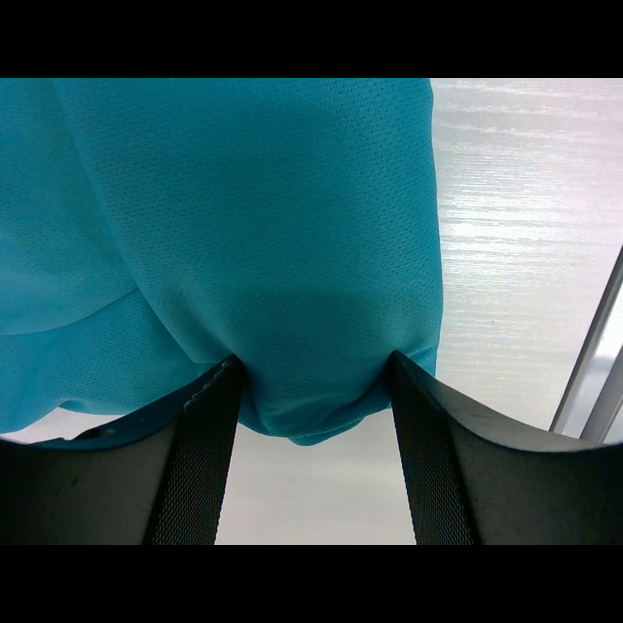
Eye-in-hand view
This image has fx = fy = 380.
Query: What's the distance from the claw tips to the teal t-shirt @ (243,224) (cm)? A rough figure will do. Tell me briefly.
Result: It's 6 centimeters.
